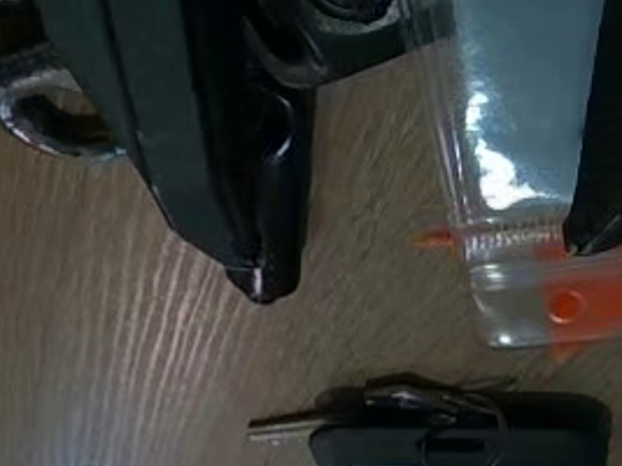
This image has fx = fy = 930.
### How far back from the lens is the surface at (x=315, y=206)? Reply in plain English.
The surface at (x=315, y=206) sits about 6.6 in away.

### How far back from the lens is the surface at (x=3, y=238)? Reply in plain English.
The surface at (x=3, y=238) sits about 7.4 in away.

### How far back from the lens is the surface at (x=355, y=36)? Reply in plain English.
The surface at (x=355, y=36) sits about 4.3 in away.

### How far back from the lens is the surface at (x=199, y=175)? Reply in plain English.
The surface at (x=199, y=175) sits about 3.4 in away.

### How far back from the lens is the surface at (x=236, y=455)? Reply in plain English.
The surface at (x=236, y=455) sits about 9.7 in away.

